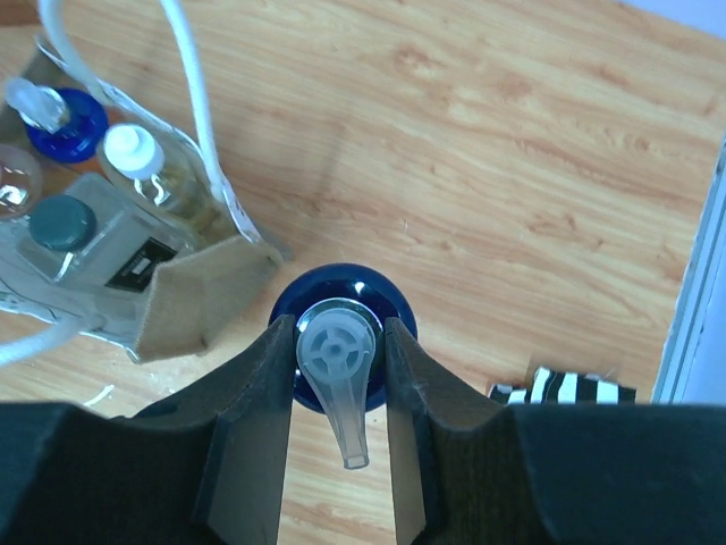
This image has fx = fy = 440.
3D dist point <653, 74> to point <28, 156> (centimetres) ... 60.9
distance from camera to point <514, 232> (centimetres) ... 47.2
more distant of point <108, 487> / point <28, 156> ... point <28, 156>
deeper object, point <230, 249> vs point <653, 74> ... point <653, 74>
